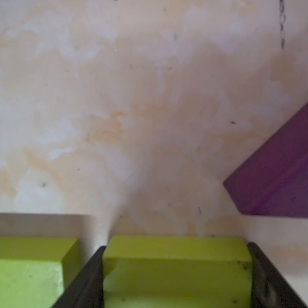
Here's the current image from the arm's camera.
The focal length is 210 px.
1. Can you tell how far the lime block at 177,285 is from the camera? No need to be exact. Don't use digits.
Eight centimetres
